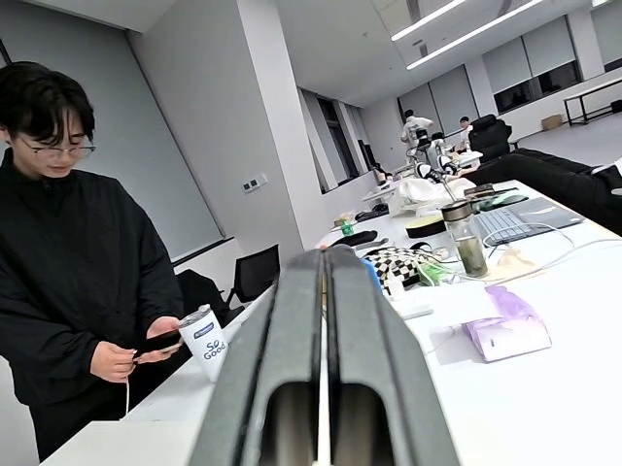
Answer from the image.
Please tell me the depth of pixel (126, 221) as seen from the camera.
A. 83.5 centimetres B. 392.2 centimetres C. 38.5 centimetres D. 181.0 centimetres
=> A. 83.5 centimetres
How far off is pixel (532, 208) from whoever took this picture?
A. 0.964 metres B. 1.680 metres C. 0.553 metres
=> A. 0.964 metres
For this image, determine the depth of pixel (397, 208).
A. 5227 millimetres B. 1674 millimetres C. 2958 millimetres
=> B. 1674 millimetres
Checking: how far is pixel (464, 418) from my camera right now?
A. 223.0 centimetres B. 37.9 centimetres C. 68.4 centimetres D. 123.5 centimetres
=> B. 37.9 centimetres
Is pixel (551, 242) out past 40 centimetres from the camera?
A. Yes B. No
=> A. Yes
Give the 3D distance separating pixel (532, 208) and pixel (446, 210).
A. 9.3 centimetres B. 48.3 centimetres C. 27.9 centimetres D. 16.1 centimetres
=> B. 48.3 centimetres
